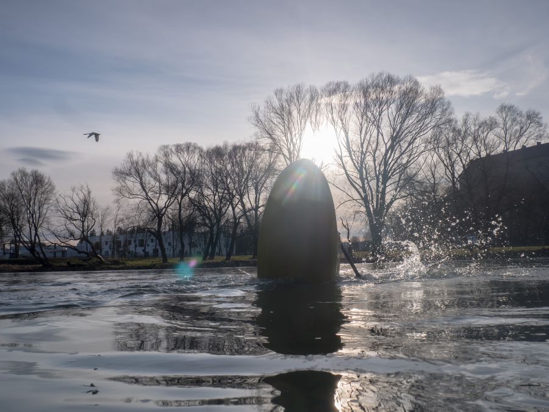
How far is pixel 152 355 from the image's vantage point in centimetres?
349

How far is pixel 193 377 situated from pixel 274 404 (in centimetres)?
75

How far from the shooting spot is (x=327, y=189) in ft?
37.3

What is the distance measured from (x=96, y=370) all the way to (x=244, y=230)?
240 feet

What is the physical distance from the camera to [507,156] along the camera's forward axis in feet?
155

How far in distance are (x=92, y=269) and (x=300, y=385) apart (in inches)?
1242

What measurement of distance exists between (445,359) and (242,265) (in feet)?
94.1

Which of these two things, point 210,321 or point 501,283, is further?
point 501,283

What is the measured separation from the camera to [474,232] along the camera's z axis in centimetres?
4012

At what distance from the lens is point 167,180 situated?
48.2 metres

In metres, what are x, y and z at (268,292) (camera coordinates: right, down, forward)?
(-0.12, 1.77, 8.84)

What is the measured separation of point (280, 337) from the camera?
4.19 m

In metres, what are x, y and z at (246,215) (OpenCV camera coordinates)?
(-3.17, 1.09, 47.94)

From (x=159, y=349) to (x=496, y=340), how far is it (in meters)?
3.01

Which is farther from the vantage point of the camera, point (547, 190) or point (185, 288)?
point (547, 190)

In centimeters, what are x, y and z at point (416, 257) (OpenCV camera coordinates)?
(961, 350, 2892)

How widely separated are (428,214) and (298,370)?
35.4 metres

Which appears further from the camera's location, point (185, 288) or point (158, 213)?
point (158, 213)

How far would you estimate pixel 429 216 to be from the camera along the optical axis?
36.5 meters

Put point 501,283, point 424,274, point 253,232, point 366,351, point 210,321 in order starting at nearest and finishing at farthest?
point 366,351
point 210,321
point 501,283
point 424,274
point 253,232

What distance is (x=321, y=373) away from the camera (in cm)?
291

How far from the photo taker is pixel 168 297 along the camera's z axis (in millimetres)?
8336

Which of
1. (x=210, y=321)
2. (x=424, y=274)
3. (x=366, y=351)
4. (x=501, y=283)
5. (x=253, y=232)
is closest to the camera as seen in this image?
(x=366, y=351)
